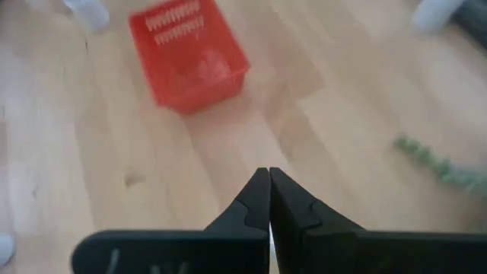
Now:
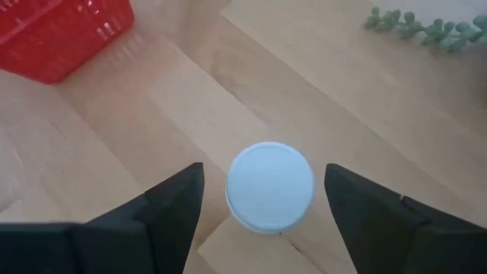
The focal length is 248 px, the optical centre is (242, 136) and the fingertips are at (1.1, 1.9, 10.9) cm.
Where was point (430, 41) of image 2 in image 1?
[437, 172]
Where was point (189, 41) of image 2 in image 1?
[270, 112]
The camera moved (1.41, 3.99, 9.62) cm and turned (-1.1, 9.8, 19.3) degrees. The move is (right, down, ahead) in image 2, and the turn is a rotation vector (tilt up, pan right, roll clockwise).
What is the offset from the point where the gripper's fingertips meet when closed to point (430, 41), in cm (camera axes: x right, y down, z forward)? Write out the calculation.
In image 1: (437, 172)
Lens distortion: small
Corrected for the turn = (437, 172) rotated by (1.1, -9.8, -19.3) degrees = (377, 111)
Shift in y = 111 - 41 = 70 px
Pixels from centre = 111 - 136 = -25 px
Depth = (focal length · move down - pixels from centre · move ahead) / shift = (248 · 3.99 - (-25) · 9.62) / 70 = (989.52 - (-240.5)) / 70 = 1230.02 / 70 = 17.6 cm
Right of the camera ≈ 13.5 cm
Down from the camera ≈ -6.8 cm
Offset = (right, down, depth) - fingertips = (13.5, -6.8, 17.6) - (1.1, 1.9, 10.9) = (12.4, -8.7, 6.7) cm
Would the fingertips close on that exact spot? no
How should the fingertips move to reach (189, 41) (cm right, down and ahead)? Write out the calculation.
In image 1: (270, 112)
Lens distortion: small
Corrected for the turn = (270, 112) rotated by (1.1, -9.8, -19.3) degrees = (218, 106)
Shift in y = 106 - 41 = 65 px
Pixels from centre = 106 - 136 = -30 px
Depth = (focal length · move down - pixels from centre · move ahead) / shift = (248 · 3.99 - (-30) · 9.62) / 65 = (989.52 - (-288.6)) / 65 = 1278.12 / 65 = 19.7 cm
Right of the camera = (x - centre x) · depth / focal length = (189 - 242) · 19.7 / 248 = -4.2 cm
Down from the camera = (y - centre y) · depth / focal length = (41 - 136) · 19.7 / 248 = -7.5 cm
Offset = (right, down, depth) - fingertips = (-4.2, -7.5, 19.7) - (1.1, 1.9, 10.9) = (-5.3, -9.4, 8.8) cm
Would the fingertips close on that exact spot? no
